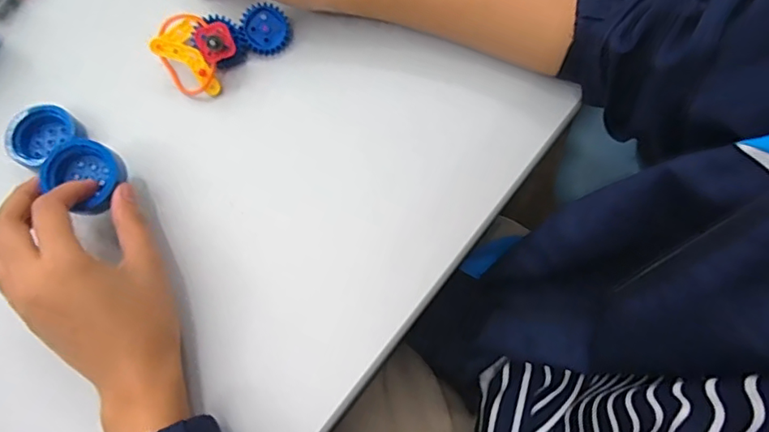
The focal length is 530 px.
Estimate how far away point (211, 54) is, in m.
0.39
